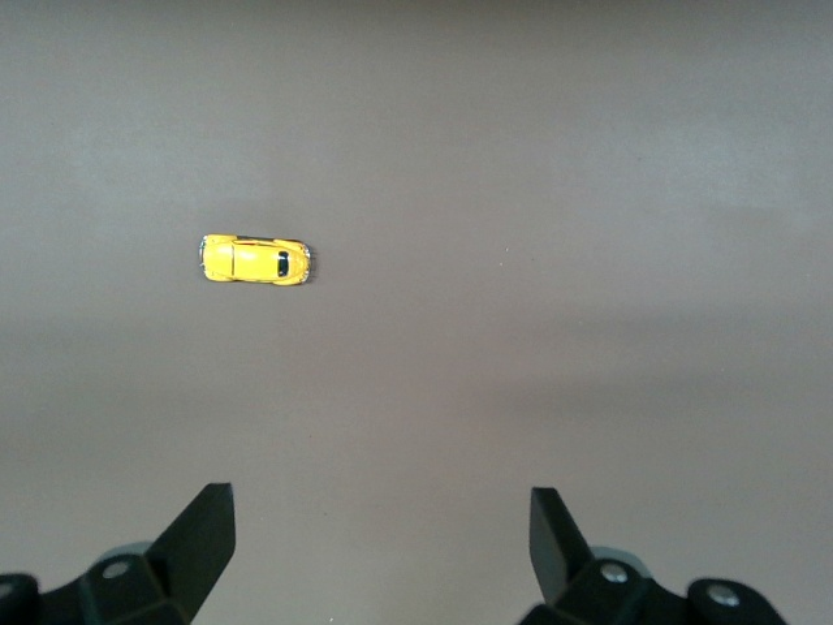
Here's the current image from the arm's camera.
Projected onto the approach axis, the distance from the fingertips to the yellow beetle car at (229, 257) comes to 0.345 m.
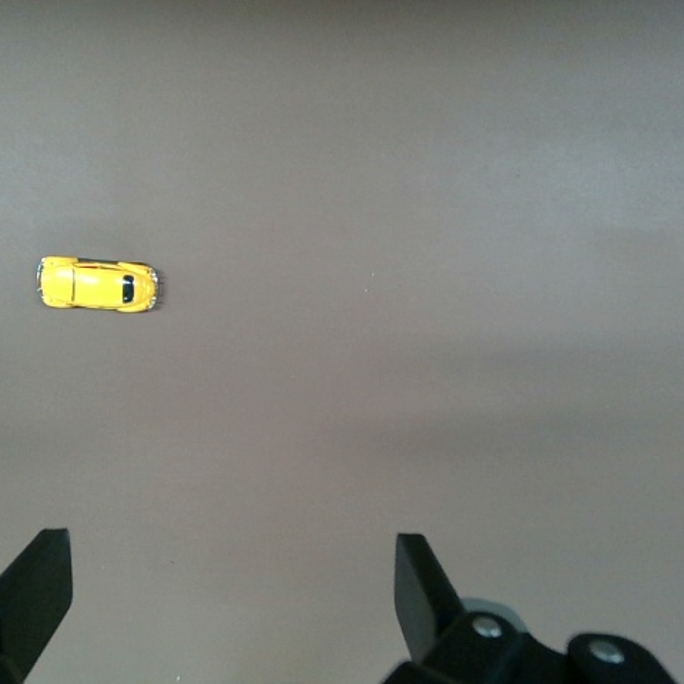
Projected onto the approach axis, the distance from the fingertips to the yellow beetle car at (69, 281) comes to 0.346 m.
